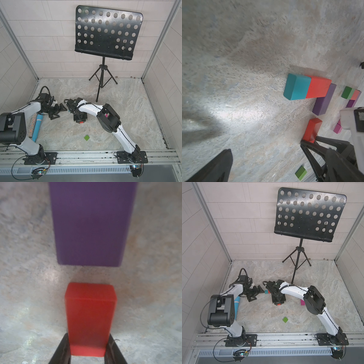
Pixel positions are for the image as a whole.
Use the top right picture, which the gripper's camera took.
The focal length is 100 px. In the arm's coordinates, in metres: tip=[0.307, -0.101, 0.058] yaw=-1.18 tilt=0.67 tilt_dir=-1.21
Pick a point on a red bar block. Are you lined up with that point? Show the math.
Red bar block: at (317, 87)
Going straight down, the gripper lands at: (257, 124)
Gap right in the picture ≈ 0.095 m
Gap up in the picture ≈ 0.028 m
Picture right, in the arm's axes = (cos(yaw), sin(yaw)) = (cos(-1.18), sin(-1.18)) = (0.381, -0.925)
Picture up, in the arm's axes = (-sin(yaw), cos(yaw)) = (0.925, 0.381)
Move = gap right × picture right + gap up × picture up = 0.095 × (0.381, -0.925) + 0.028 × (0.925, 0.381) = (0.062, -0.077) m
Goal = tip + move = (0.307, -0.101) + (0.062, -0.077) = (0.369, -0.178) m
Length of the move = √(0.062² + (-0.077)²) = 0.099 m
Lined up (within 0.02 m)? 0.099 ≥ 0.02, so no
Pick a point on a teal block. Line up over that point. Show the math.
Teal block: at (295, 89)
Going straight down, the gripper lands at: (257, 124)
Gap right in the picture ≈ 0.048 m
Gap up in the picture ≈ 0.038 m
Picture right, in the arm's axes = (cos(yaw), sin(yaw)) = (cos(-1.18), sin(-1.18)) = (0.381, -0.925)
Picture up, in the arm's axes = (-sin(yaw), cos(yaw)) = (0.925, 0.381)
Move = gap right × picture right + gap up × picture up = 0.048 × (0.381, -0.925) + 0.038 × (0.925, 0.381) = (0.053, -0.030) m
Goal = tip + move = (0.307, -0.101) + (0.053, -0.030) = (0.360, -0.131) m
Length of the move = √(0.053² + (-0.030)²) = 0.061 m
Lined up to begin with (within 0.02 m)? 0.061 ≥ 0.02, so no
